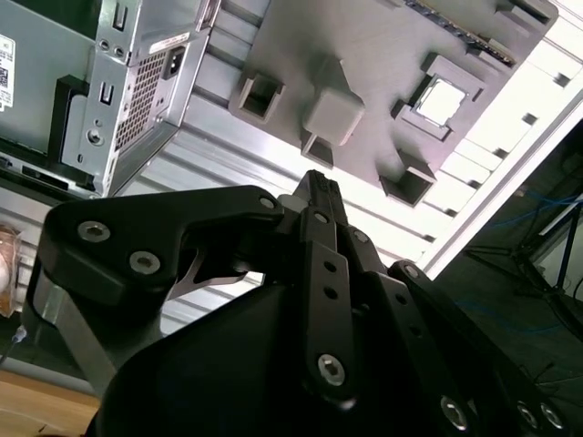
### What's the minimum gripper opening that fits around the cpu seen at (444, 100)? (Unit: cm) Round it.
3 centimeters

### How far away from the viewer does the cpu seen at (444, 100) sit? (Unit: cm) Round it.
32 centimeters

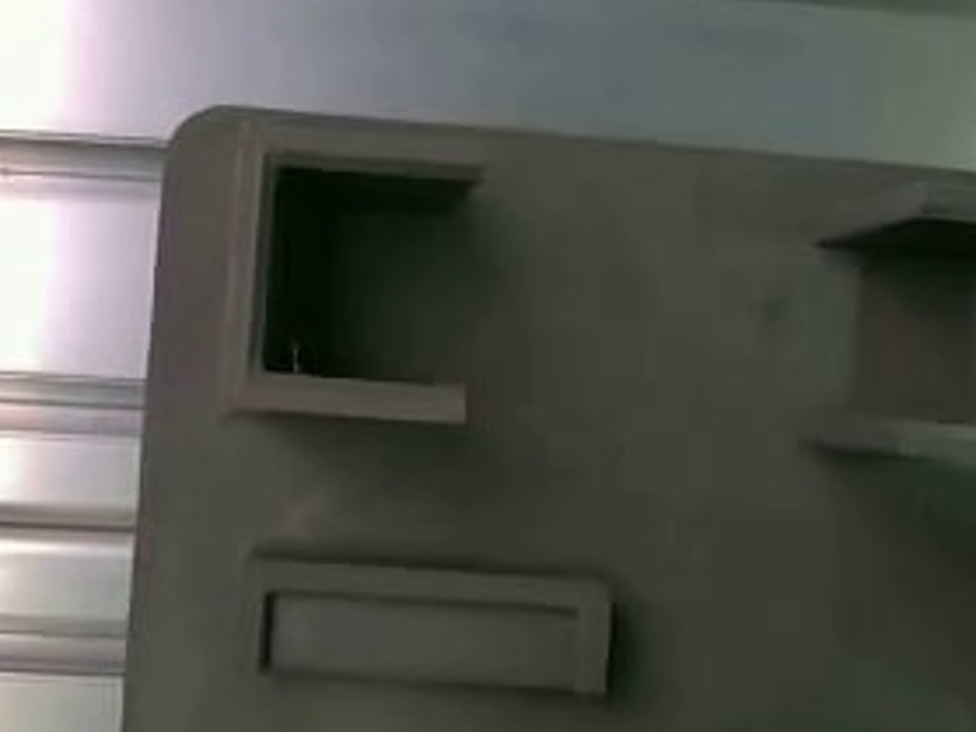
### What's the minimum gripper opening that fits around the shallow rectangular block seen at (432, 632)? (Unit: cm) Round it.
2 centimeters

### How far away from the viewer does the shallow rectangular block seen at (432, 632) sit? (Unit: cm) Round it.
22 centimeters

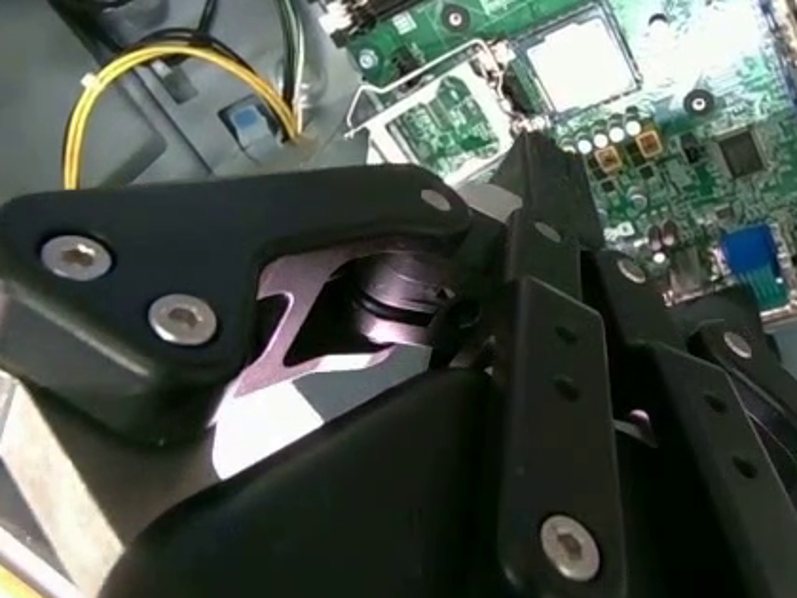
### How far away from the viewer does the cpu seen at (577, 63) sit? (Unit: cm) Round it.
30 centimeters

